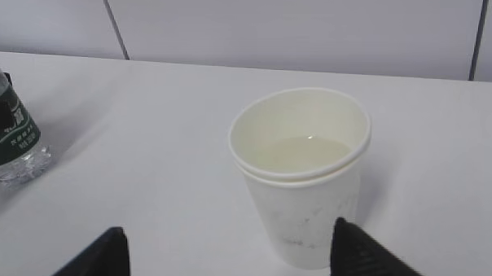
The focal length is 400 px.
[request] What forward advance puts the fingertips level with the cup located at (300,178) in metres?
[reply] About 0.064 m
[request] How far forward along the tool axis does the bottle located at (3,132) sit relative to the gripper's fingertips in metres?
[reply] About 0.226 m
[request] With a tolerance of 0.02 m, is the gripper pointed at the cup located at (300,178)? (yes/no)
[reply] No
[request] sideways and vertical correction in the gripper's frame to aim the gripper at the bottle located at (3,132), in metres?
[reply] 0.186 m left, 0.044 m down
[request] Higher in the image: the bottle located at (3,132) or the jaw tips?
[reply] The bottle located at (3,132)
